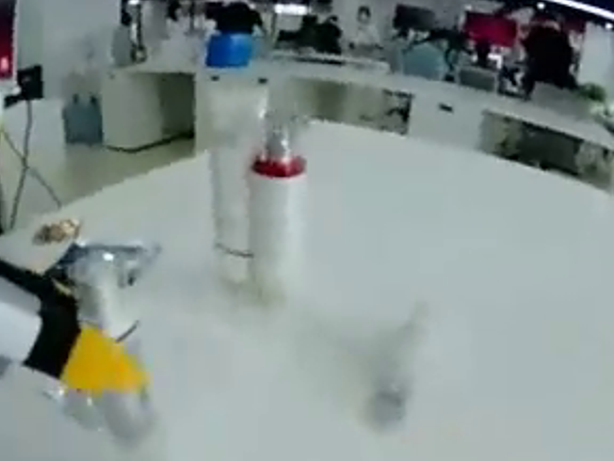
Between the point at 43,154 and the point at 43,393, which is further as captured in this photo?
the point at 43,154

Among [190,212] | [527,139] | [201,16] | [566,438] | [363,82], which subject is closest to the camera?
[566,438]

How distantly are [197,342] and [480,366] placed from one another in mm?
234

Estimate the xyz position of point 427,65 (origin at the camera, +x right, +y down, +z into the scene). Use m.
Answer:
(1.162, -1.655, 4.079)

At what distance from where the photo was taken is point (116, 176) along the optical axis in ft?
10.133

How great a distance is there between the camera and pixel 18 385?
0.280 m

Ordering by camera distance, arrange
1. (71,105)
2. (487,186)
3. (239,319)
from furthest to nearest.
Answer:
(71,105) → (487,186) → (239,319)

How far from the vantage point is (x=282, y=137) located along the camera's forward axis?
35.7 cm

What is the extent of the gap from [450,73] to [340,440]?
4395 mm

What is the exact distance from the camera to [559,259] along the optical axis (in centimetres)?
53.4

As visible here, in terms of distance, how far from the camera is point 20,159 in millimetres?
1753

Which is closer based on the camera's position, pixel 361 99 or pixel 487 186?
pixel 487 186

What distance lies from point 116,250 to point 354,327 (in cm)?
28.7

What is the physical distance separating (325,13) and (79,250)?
569.4cm

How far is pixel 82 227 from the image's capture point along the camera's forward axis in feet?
1.791

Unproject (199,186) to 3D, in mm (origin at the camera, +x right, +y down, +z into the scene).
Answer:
(-168, -72, 690)

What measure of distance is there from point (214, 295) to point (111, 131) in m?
3.834

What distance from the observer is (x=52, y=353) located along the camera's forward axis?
166mm

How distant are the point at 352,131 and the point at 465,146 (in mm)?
1374

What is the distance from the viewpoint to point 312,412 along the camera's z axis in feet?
0.931

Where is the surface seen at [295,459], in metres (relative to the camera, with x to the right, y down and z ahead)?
(-0.007, 0.139, 0.247)

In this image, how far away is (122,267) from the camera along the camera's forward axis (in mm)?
448
